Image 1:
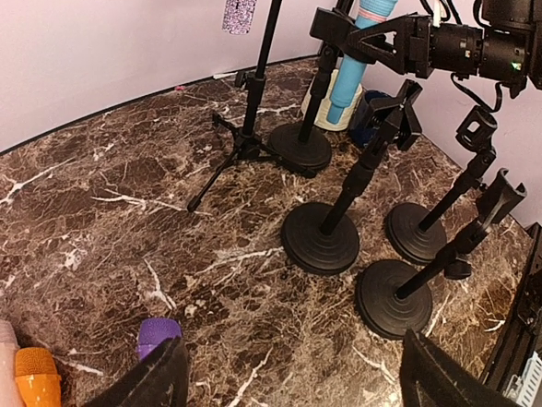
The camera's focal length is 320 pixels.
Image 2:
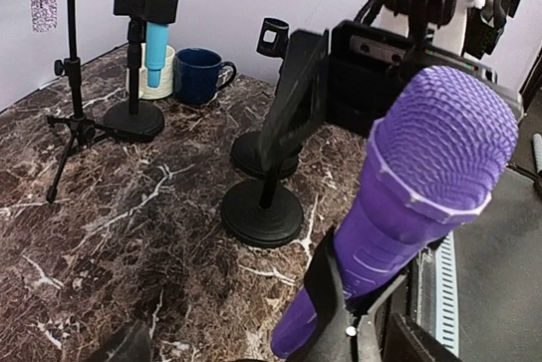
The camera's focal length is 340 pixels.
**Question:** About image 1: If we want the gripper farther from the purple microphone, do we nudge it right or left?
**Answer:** Right.

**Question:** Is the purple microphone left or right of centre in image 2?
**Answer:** Right.

